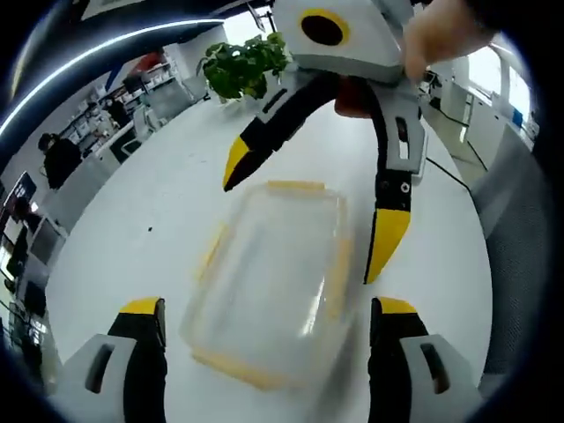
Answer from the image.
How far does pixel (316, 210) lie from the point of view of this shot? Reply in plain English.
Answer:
Pixel (316, 210) is at a depth of 26.5 centimeters.
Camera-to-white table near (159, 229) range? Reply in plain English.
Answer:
The distance from the camera to the white table near (159, 229) is 30.7 centimeters.
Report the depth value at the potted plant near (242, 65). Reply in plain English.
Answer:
The potted plant near (242, 65) is at a depth of 44.4 centimeters.
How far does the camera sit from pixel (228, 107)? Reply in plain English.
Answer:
Pixel (228, 107) appears at a camera distance of 75.8 centimeters.
